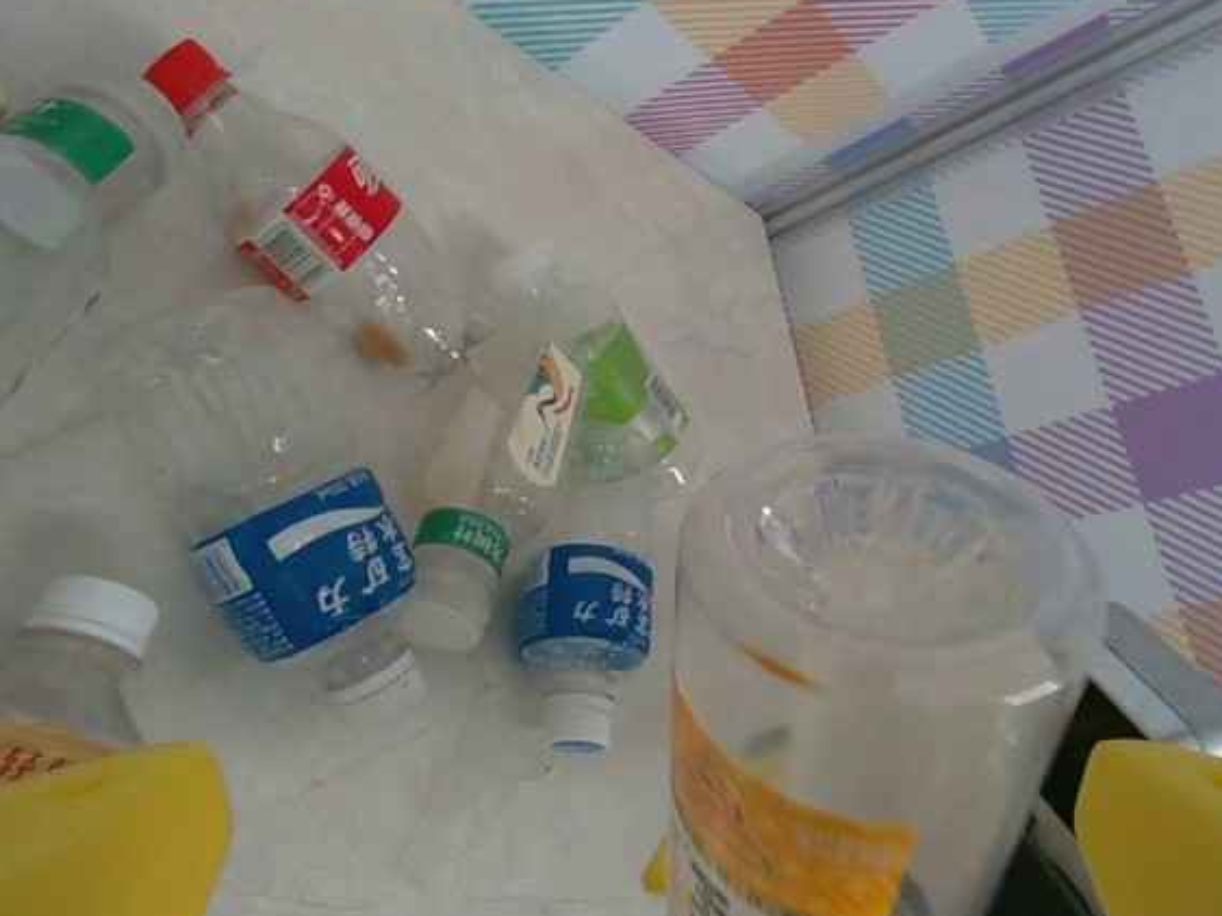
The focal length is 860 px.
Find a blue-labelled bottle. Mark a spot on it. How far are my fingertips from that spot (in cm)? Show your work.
Where the fingertips would meet: pixel (652, 787), depth ≈ 9.3 cm
Blue-labelled bottle: pixel (215, 391), depth ≈ 26.9 cm
Ahead = object depth − fingertip depth = 26.9 − 9.3 = 17.6 cm
Right of the fingertips ≈ -13.7 cm
Down from the fingertips ≈ -5.8 cm
Straight-line distance = √(ahead² + right² + down²) = √(17.6² + (-13.7)² + (-5.8)²) = 23.0 cm
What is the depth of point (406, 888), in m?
0.332
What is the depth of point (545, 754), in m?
0.414
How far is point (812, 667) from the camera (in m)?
0.106
